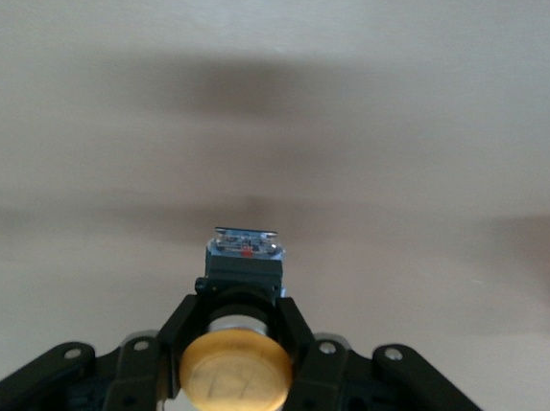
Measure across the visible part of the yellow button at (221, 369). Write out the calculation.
Actual size ~ 3.5 cm
Edges: (179, 369), (291, 369)
Size in pixels = 291 - 179 = 112 px
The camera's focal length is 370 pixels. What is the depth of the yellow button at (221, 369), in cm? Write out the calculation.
Distance = focal length * actual size / size in pixels = 370 * 3.5 / 112 = 11.6 cm
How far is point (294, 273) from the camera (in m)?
0.282
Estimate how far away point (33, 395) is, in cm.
9.5
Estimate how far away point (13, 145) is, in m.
0.242
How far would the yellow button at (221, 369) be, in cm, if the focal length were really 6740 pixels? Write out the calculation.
Distance = focal length * actual size / size in pixels = 6740 * 3.5 / 112 = 210.6 cm
